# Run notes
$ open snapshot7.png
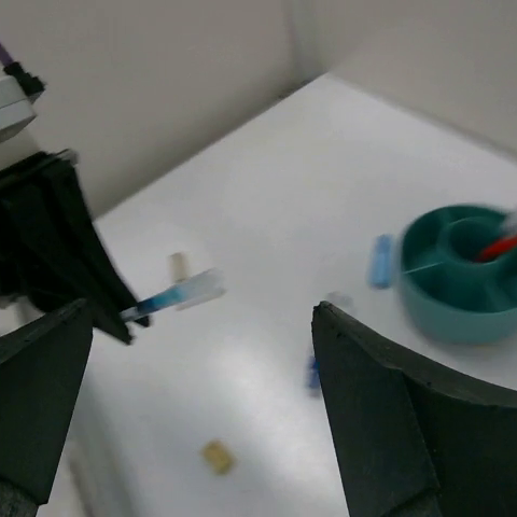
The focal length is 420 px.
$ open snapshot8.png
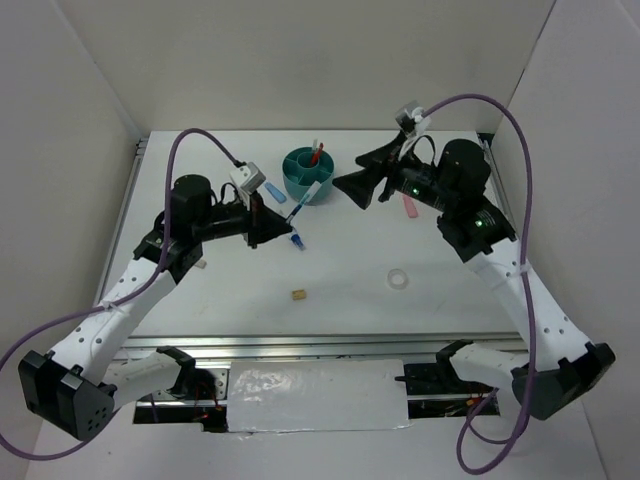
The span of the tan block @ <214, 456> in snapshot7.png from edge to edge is 3.9 centimetres.
